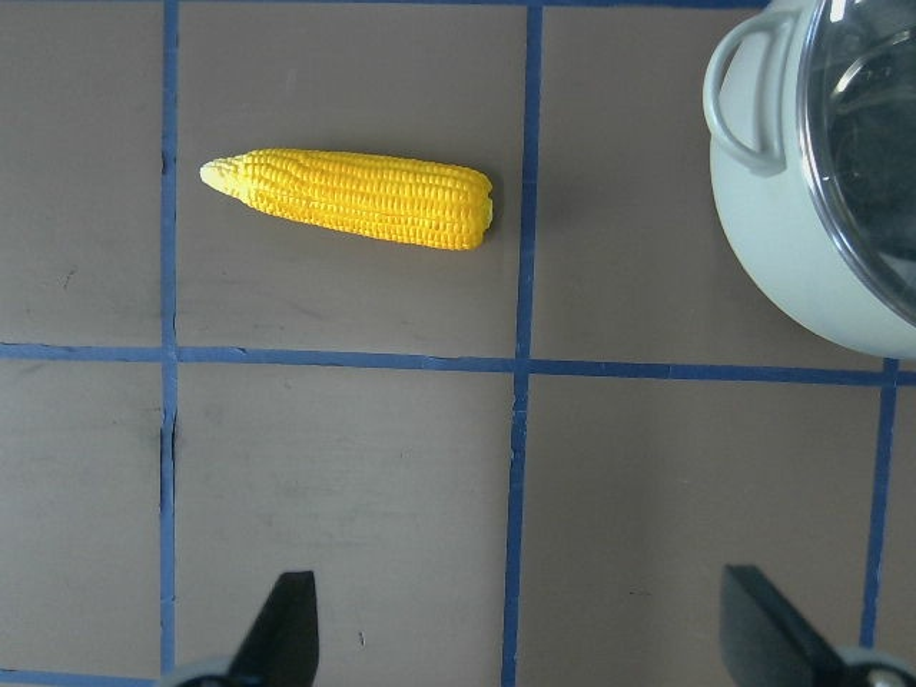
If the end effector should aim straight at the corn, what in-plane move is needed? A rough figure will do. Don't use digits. left: two inches, then up: five inches
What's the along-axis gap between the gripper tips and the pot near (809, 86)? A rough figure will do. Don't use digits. six inches
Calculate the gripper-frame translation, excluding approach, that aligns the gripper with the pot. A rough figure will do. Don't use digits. right: six inches, then up: six inches
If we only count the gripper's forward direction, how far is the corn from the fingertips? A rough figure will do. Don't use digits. ten inches
